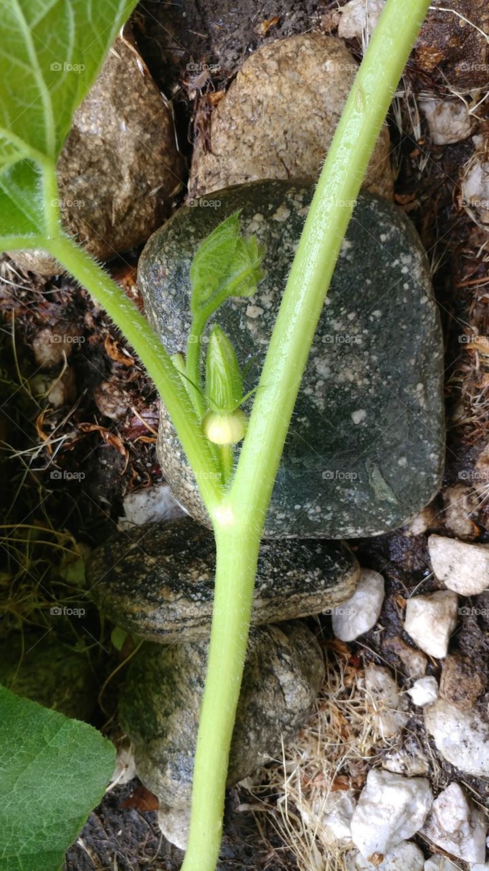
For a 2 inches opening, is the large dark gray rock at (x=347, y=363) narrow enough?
Nope.
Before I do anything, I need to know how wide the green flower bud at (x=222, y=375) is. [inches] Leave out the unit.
0.3
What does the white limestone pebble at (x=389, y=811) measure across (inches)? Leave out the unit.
0.9
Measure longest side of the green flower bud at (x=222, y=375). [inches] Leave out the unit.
1.2
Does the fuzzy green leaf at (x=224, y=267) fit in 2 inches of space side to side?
Yep.
